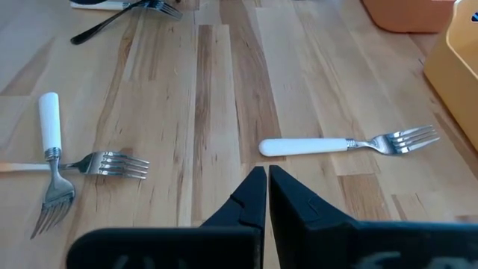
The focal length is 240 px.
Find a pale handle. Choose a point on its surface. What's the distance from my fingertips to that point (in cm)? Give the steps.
Where the fingertips would meet: at (267, 175), depth ≈ 10.9 cm
Pale handle: at (279, 146), depth ≈ 22.9 cm
Forward = object depth − fingertip depth = 22.9 − 10.9 = 12.0 cm
Right of the fingertips ≈ 2.4 cm
Down from the fingertips ≈ -0.7 cm
Distance = √(forward² + right² + down²) = √(12.0² + 2.4² + (-0.7)²) = 12.3 cm
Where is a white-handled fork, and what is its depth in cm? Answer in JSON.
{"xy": [400, 142], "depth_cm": 24.2}
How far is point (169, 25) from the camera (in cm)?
34.7
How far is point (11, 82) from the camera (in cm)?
27.1
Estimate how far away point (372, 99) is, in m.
0.281
